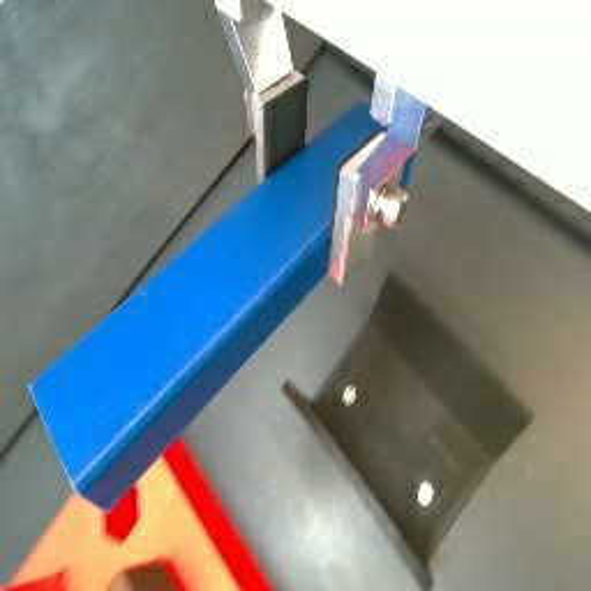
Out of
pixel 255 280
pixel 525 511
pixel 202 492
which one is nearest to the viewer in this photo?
pixel 255 280

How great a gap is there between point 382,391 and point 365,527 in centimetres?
7.8

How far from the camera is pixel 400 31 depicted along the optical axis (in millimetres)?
73

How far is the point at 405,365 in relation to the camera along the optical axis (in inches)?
11.37

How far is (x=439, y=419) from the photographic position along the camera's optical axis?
0.891ft

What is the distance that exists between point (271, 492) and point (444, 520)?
133 mm

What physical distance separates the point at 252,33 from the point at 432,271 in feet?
0.772

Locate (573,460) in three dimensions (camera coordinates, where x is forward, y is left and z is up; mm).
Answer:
(247, -197, -84)

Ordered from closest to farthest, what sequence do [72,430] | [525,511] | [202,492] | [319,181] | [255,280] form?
[72,430], [255,280], [319,181], [525,511], [202,492]

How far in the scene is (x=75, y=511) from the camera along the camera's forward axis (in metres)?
0.289

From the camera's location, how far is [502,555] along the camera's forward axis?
0.803ft

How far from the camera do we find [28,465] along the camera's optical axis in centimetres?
37.5

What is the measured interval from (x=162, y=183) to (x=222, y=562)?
27.8 cm

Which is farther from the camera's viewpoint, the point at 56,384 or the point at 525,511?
the point at 525,511

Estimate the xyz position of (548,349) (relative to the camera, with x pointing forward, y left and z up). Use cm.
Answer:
(27.0, -19.6, -2.9)

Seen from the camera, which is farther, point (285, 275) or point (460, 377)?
point (460, 377)

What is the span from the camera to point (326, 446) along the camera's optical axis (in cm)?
23.9

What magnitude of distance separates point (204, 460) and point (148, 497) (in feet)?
0.189

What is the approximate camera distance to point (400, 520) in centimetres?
26.0

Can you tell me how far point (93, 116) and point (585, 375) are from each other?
451 mm

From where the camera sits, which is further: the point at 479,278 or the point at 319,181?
the point at 479,278

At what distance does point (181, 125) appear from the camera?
1.230 feet

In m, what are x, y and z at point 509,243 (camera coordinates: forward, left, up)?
(0.298, -0.183, 0.034)
